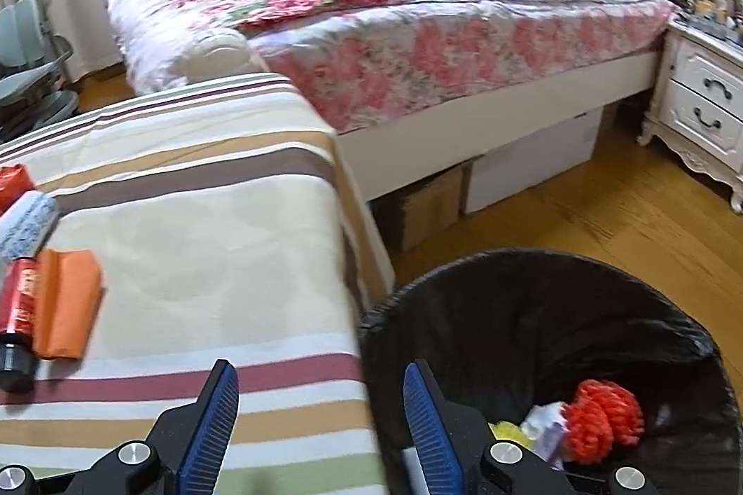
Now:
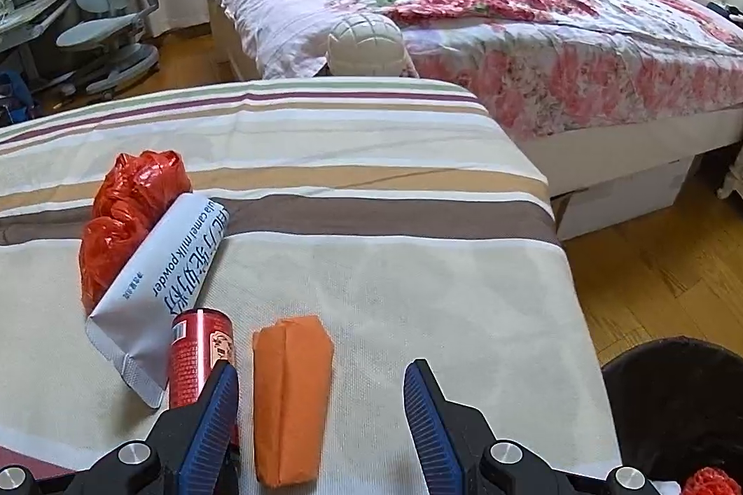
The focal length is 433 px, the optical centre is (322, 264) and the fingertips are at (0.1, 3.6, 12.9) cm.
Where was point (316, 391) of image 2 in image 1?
[82, 298]
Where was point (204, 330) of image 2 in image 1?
[21, 270]
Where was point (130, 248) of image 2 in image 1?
out of view
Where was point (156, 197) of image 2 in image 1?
[7, 195]
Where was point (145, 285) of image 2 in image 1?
out of view
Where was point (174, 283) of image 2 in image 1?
[11, 247]
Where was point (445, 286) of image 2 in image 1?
[202, 220]
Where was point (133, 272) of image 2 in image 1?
out of view
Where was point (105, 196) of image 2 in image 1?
out of view
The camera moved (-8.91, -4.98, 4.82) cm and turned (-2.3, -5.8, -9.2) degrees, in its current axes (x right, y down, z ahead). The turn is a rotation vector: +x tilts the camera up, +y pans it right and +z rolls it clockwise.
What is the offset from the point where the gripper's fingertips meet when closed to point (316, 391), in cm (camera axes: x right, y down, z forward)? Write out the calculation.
Same point in image 1: (82, 298)
Lens distortion: too large to triangulate
Estimated depth ~ 13.3 cm
Right of the camera = (x - centre x) * depth / focal length = (316 - 322) * 13.3 / 433 = -0.2 cm
Down from the camera = (y - centre y) * depth / focal length = (391 - 264) * 13.3 / 433 = 3.9 cm
Offset = (right, down, depth) - fingertips = (-0.2, 3.9, 13.3) - (0.1, 3.6, 12.9) = (-0.3, 0.3, 0.4) cm
Would the fingertips close on that exact spot? yes
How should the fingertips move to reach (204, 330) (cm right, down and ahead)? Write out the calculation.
Same point in image 1: (21, 270)
Lens distortion: too large to triangulate
Estimated depth ~ 14.3 cm
Right of the camera = (x - centre x) * depth / focal length = (204 - 322) * 14.3 / 433 = -3.9 cm
Down from the camera = (y - centre y) * depth / focal length = (330 - 264) * 14.3 / 433 = 2.2 cm
Offset = (right, down, depth) - fingertips = (-3.9, 2.2, 14.3) - (0.1, 3.6, 12.9) = (-4.0, -1.4, 1.4) cm
Would the fingertips close on that exact spot? no
